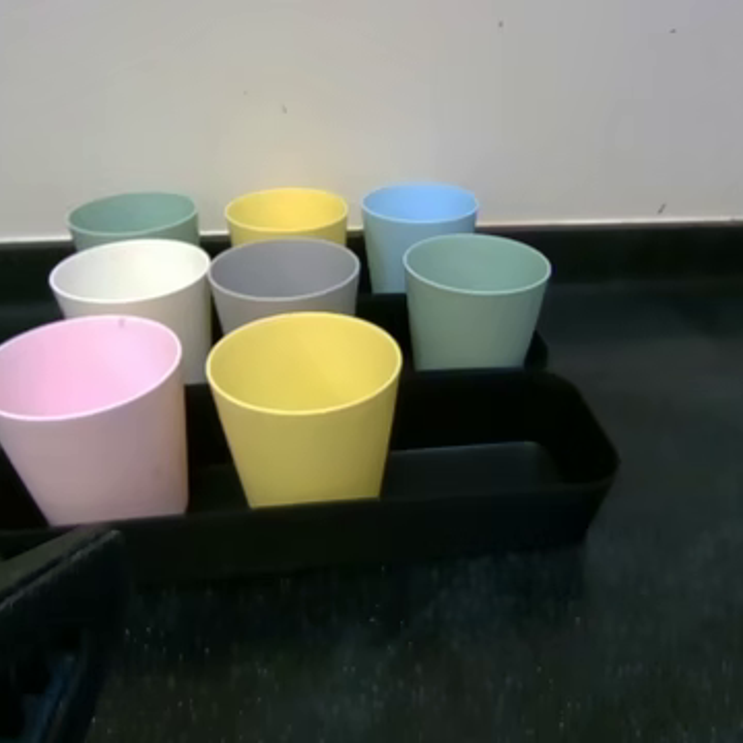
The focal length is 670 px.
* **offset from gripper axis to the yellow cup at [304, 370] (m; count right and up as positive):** [-0.06, -0.06]
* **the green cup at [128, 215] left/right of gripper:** left
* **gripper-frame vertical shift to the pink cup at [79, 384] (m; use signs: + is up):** -0.05
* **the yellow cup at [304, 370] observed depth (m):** 0.30
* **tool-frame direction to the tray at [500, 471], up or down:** down
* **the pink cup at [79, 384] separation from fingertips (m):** 0.23
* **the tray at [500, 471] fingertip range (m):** 0.25
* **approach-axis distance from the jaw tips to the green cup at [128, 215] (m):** 0.35
